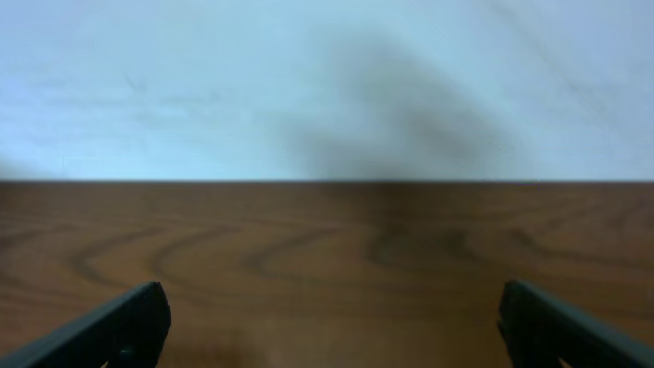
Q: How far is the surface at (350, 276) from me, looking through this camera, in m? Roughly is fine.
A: I'd estimate 0.38 m.
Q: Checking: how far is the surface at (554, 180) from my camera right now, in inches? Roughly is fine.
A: Looks like 17 in.
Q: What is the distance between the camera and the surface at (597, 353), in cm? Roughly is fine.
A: That's 6 cm.
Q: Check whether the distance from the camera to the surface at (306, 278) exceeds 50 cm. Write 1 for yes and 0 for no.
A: 0
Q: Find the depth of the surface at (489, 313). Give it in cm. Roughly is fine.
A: Around 36 cm.
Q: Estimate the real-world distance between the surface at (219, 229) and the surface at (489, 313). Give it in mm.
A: That's roughly 308 mm.
